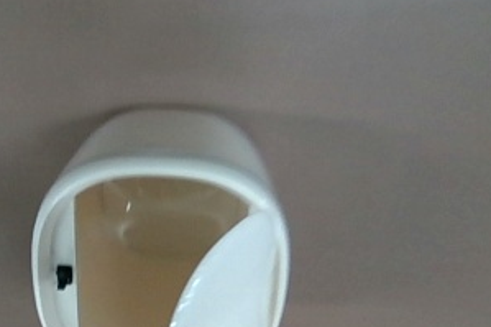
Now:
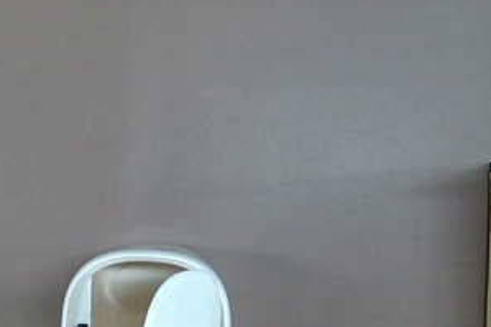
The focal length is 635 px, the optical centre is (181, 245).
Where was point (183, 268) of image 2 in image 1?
[218, 184]
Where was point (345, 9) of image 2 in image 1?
out of view
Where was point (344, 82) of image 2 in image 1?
out of view
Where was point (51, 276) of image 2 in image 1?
[21, 147]
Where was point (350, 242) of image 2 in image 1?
[459, 103]
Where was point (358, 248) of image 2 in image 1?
[470, 113]
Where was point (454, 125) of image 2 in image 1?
out of view
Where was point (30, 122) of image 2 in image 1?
out of view
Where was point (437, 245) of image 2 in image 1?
out of view
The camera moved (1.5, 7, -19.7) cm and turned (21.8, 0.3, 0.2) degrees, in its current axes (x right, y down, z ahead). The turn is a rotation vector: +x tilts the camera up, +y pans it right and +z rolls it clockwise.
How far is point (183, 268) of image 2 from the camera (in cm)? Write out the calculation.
In image 1: (218, 184)
Lens distortion: small
Without the rotation = (218, 184) rotated by (-21.8, -0.3, -0.2) degrees = (216, 431)
Parallax in y = 431 − 268 = 163 px
Pixels from centre = 431 − 245 = 186 px
Depth = (focal length × move down − pixels from centre × move ahead) / parallax = (635 × 7 − 186 × (-19.7)) / 163 = (4445 − (-3664.2)) / 163 = 8109.2 / 163 = 49.7 cm
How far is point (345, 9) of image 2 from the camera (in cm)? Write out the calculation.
In image 1: out of view, so can't triangulate
Depth by eye ≈ 60.2 cm
